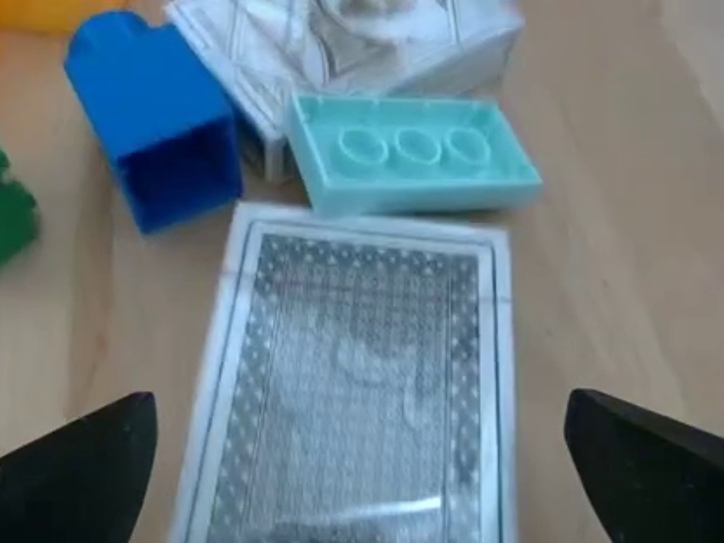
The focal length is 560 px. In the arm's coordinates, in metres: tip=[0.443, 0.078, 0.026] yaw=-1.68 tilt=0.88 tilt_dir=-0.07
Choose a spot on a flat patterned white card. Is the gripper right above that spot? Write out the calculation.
Flat patterned white card: pixel (345, 418)
Spot straight below the gripper: (359, 422)
Gap right in the image ≈ -0.003 m
Gap up in the image ≈ 0.001 m
Image right, in the arm's axes = (cos(yaw), sin(yaw)) = (cos(-1.68), sin(-1.68)) = (-0.109, -0.994)
Image up, in the arm's axes = (-sin(yaw), cos(yaw)) = (0.994, -0.109)
Move = gap right · image right + gap up · image up = -0.003 · (-0.109, -0.994) + 0.001 · (0.994, -0.109) = (0.001, 0.003) m
New position = tip + move = (0.443, 0.078) + (0.001, 0.003) = (0.444, 0.081) m
Length of the move = √(0.001² + 0.003²) = 0.003 m
Lined up (within 0.02 m)? 0.003 < 0.02, so yes
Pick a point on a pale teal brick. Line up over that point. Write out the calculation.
Pale teal brick: pixel (416, 152)
Spot straight below the gripper: (359, 422)
Gap right in the image ≈ 0.018 m
Gap up in the image ≈ 0.074 m
Image right, in the arm's axes = (cos(yaw), sin(yaw)) = (cos(-1.68), sin(-1.68)) = (-0.109, -0.994)
Image up, in the arm's axes = (-sin(yaw), cos(yaw)) = (0.994, -0.109)
Move = gap right · image right + gap up · image up = 0.018 · (-0.109, -0.994) + 0.074 · (0.994, -0.109) = (0.072, -0.026) m
New position = tip + move = (0.443, 0.078) + (0.072, -0.026) = (0.515, 0.052) m
Length of the move = √(0.072² + (-0.026)²) = 0.077 m
Lined up before moving (within 0.02 m)? 0.077 ≥ 0.02, so no
